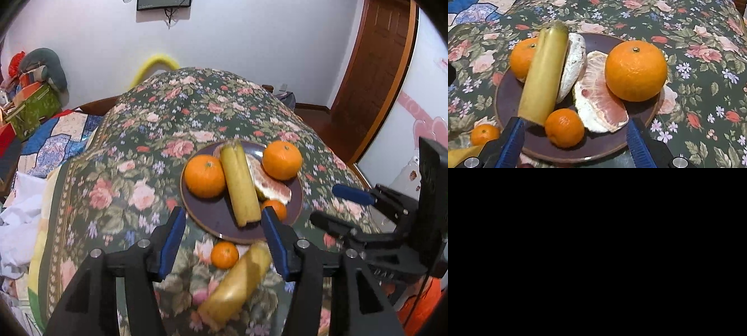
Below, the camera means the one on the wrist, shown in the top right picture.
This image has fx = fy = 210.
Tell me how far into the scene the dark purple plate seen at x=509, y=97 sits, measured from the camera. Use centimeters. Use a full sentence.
Seen from the camera, the dark purple plate seen at x=509, y=97 lies at a depth of 24.9 cm.
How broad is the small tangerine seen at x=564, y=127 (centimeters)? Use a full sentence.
To fit around the small tangerine seen at x=564, y=127, the fingers should spread 3.5 cm.
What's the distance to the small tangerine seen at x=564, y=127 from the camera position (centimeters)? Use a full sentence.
The camera's distance to the small tangerine seen at x=564, y=127 comes out to 18.0 cm.
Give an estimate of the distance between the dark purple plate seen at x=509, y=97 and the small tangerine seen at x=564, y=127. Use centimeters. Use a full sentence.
The vector from the dark purple plate seen at x=509, y=97 to the small tangerine seen at x=564, y=127 has a length of 10.1 cm.
